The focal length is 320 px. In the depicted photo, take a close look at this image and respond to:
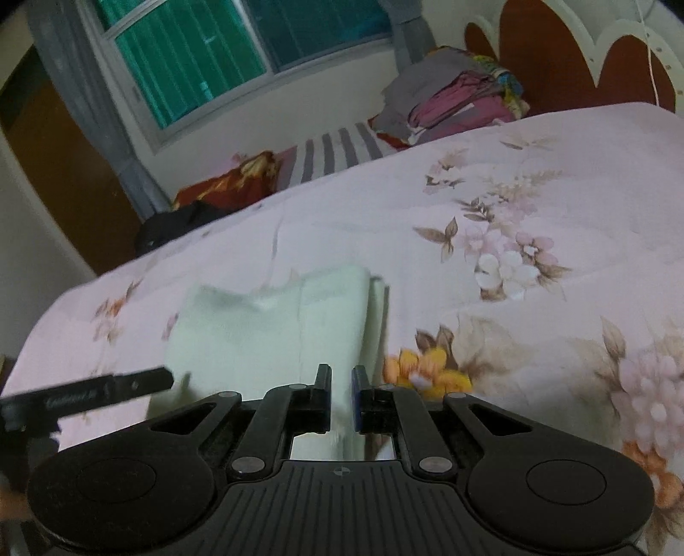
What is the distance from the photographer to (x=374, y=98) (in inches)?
63.37

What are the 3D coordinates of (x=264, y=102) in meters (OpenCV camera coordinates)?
(-0.454, -1.128, 1.583)

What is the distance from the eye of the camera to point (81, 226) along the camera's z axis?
1850 millimetres

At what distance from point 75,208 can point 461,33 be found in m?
2.891

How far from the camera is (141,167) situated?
5.418 feet

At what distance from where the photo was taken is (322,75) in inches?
59.33

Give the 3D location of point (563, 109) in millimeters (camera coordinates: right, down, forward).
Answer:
(837, -700, 833)

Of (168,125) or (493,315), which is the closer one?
(493,315)

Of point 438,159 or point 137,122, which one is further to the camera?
point 137,122

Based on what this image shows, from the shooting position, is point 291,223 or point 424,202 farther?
point 291,223

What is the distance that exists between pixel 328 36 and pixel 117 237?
2024 millimetres

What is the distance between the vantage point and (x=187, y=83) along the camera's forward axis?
1468 mm

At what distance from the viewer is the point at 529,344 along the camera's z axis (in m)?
0.203

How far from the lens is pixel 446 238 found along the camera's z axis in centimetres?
31.4

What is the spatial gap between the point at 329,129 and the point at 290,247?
162.6 cm

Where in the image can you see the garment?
(265, 334)

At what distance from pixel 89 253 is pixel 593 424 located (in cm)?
295.7

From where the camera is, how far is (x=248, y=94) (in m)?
1.555
